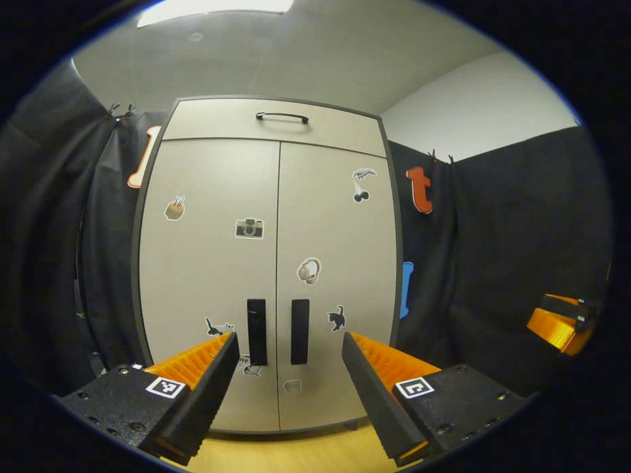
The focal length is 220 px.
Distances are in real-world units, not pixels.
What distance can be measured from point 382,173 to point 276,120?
10.64 inches

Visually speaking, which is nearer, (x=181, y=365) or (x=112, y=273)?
(x=181, y=365)

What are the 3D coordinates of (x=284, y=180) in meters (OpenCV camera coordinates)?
(-0.055, -0.118, 0.386)

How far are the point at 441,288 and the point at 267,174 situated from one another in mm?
1023

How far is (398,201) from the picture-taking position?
1.491 ft

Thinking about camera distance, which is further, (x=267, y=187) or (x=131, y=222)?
(x=131, y=222)

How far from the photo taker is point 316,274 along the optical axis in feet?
1.239

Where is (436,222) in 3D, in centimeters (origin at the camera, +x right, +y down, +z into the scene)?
(63.0, -8.7, 99.3)

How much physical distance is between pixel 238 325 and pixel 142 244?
239mm

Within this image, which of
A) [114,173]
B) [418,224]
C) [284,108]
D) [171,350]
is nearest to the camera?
[171,350]

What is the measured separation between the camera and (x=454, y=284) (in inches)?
37.22

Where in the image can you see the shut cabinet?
[212, 265]

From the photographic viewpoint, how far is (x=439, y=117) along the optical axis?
50.75 inches

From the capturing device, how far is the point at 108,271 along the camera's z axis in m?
0.487

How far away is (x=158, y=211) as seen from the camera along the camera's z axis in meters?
0.307

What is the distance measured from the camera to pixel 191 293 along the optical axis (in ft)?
1.009

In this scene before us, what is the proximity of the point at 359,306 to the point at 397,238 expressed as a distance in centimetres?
17.9

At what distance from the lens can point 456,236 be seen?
0.991 meters
